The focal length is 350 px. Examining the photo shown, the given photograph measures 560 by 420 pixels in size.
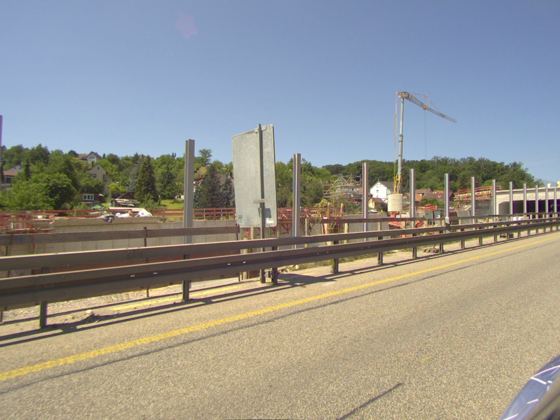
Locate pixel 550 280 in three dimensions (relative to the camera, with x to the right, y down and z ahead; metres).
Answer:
(5.58, 1.41, 7.50)

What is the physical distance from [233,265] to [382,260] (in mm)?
27985

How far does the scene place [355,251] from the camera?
8.36m

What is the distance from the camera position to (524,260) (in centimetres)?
1041

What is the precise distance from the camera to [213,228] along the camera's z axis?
687 centimetres

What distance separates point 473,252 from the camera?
12.1 m

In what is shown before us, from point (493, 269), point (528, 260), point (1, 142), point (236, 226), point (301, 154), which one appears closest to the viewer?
point (236, 226)

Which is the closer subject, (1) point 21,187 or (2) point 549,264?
(2) point 549,264

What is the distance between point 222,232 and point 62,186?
233 ft

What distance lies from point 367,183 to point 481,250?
633 centimetres

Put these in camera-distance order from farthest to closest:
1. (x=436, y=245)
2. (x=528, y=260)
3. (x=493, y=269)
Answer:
(x=436, y=245) → (x=528, y=260) → (x=493, y=269)

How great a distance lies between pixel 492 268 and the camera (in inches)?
354

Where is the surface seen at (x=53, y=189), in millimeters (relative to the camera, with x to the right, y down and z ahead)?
(-43045, -3671, 63978)

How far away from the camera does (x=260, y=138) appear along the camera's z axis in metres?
7.21

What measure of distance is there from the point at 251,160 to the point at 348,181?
2251 inches

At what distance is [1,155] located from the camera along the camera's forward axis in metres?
7.86

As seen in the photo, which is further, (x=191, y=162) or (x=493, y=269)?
(x=191, y=162)

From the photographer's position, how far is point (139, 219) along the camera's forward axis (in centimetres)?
3033

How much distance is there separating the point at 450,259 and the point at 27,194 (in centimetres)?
6340

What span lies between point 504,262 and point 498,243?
6.24 metres

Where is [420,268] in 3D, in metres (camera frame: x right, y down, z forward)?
(3.50, 1.41, 8.86)

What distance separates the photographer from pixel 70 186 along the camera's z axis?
68.3 m

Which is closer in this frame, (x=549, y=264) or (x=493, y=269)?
(x=493, y=269)
